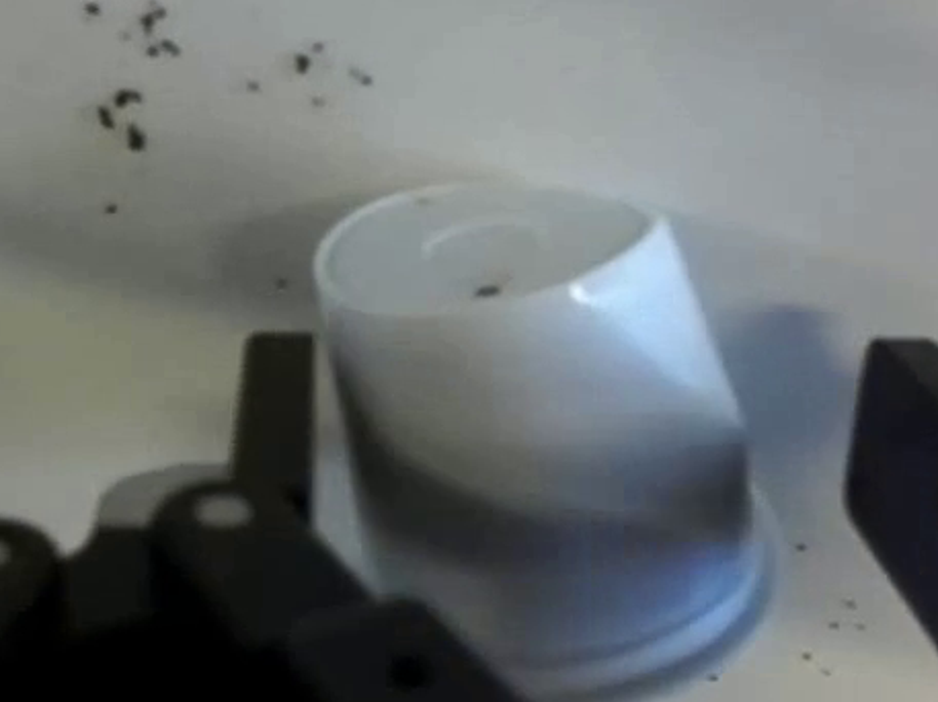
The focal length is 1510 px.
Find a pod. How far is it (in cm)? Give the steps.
Pixel: (540, 407)
Endpoints: (356, 487), (735, 394)
Span in the image = sqrt((735 - 356)^2 + (487 - 394)^2) = 390 px
Real span: about 4.2 cm
Distance = focal length * real span / span in the image = 1510 * 4.2 / 390 = 16.3 cm
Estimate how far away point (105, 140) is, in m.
0.180
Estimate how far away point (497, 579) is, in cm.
15.6
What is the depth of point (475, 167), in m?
0.176
